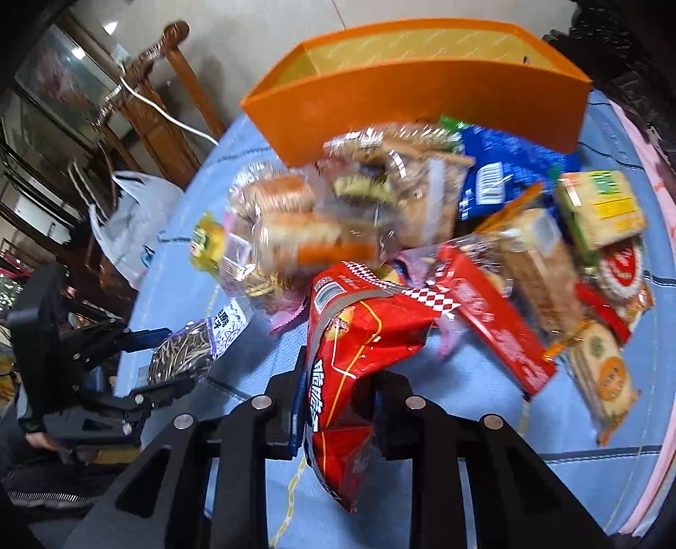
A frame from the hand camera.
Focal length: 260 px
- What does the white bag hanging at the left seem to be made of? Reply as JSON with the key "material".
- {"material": "plastic"}
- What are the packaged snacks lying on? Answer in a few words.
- A blue cloth
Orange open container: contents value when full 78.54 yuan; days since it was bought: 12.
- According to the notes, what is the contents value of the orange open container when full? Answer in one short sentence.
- Its contents are worth 78.54 yuan when full.
- What's the distance from my viewpoint to the red snack bag at (x=359, y=338)?
- approx. 76 mm
- How much distance lies between the spot at pixel (x=232, y=359) and the red snack bag at (x=359, y=338), point to point?
- approx. 194 mm
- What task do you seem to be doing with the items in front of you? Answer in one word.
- Sorting
